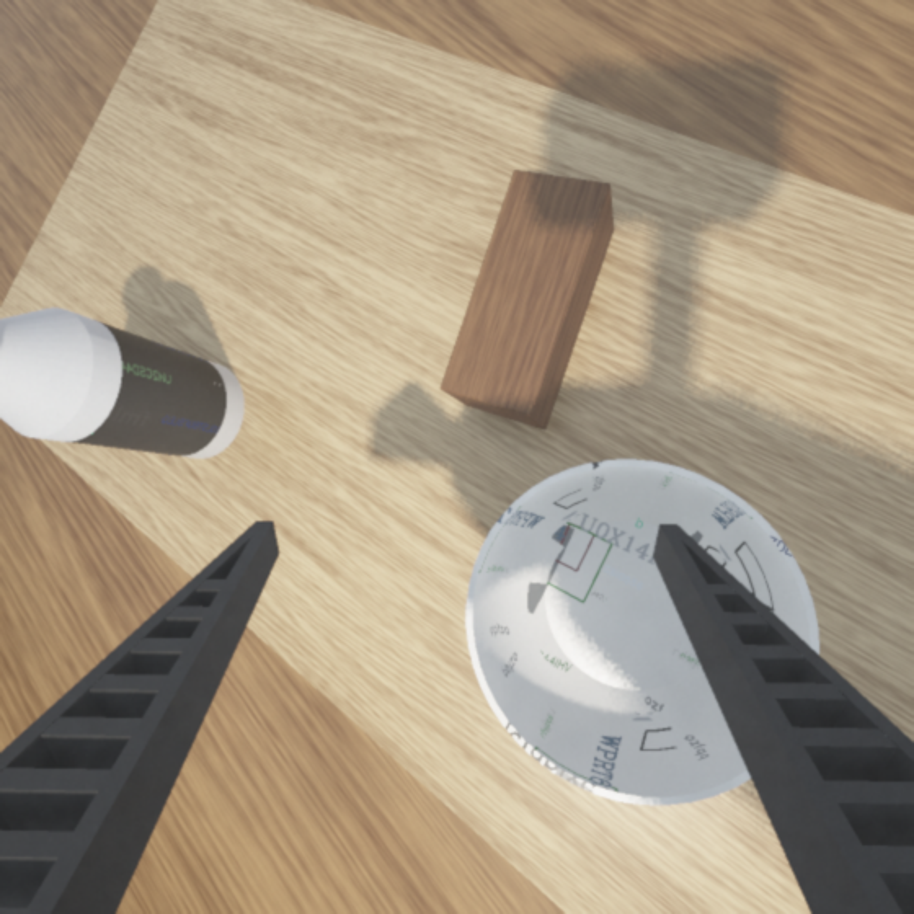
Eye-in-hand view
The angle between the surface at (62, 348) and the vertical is 32°.
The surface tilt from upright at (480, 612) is 5°.
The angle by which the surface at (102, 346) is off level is 90°.
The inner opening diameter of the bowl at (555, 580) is 11.8 cm.
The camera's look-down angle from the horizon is 71°.
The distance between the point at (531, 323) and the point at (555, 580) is 12.0 cm.
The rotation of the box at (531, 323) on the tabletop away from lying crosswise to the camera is 70°.
